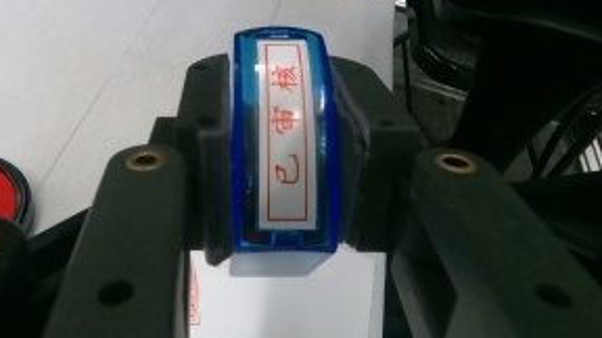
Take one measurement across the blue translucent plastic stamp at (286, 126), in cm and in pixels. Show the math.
Physical size: about 5.8 cm
Endpoints: (285, 274), (287, 28)
Apparent size = sqrt((287 - 285)^2 + (274 - 28)^2) = 246 px
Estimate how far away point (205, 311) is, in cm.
22.6
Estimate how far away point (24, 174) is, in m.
0.254
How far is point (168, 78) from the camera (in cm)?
31.9
